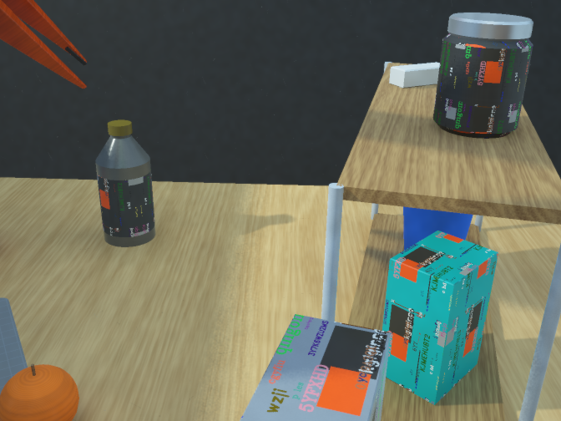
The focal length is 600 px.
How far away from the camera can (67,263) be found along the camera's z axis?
0.773 metres

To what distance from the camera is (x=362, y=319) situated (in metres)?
0.653

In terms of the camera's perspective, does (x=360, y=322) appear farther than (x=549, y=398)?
Yes

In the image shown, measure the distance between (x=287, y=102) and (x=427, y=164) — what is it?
2308 mm

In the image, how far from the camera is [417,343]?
0.526 metres

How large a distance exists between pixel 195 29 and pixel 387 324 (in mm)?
2245

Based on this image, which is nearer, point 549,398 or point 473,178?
point 473,178

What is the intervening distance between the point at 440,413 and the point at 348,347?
0.228m

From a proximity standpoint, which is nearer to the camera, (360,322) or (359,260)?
(360,322)

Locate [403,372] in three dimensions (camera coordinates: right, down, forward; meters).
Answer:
(0.113, 0.149, 0.548)

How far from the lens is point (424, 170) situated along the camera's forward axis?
1.421 ft

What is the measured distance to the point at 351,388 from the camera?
0.314 m

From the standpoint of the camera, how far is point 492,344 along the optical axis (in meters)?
0.616

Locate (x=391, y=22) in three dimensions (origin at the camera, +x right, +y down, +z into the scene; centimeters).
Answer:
(47.8, -81.3, 258.1)

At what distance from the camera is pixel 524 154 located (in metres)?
0.473

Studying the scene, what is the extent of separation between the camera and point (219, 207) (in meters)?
0.940

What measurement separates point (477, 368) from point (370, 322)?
0.397ft

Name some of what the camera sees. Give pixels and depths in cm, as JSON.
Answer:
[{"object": "block", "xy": [414, 75], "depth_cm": 67.3}, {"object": "bottle", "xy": [125, 189], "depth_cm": 78.2}, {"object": "jar", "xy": [482, 74], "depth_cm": 48.1}, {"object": "box", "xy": [437, 312], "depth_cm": 50.1}]
